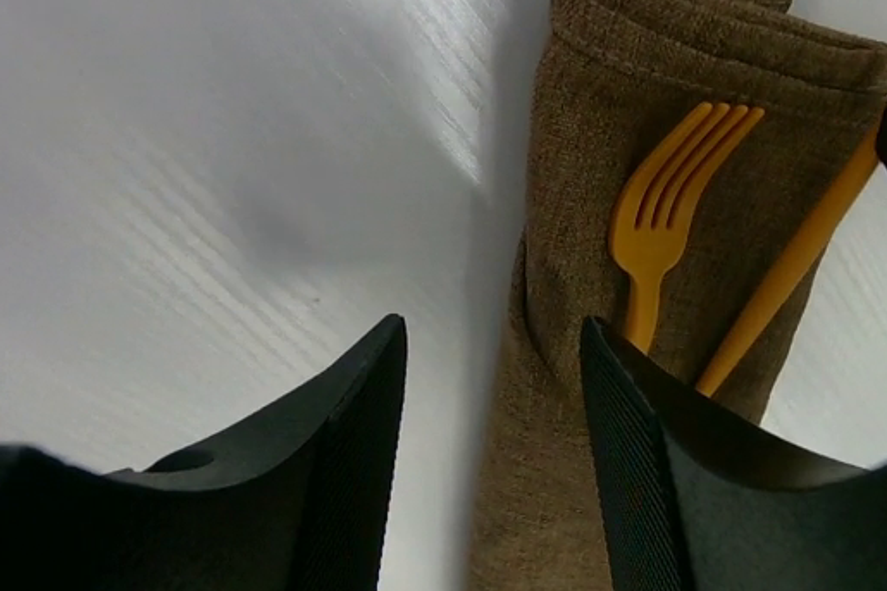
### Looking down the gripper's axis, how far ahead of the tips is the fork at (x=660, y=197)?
around 2.9 centimeters

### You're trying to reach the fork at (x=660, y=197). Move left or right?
right

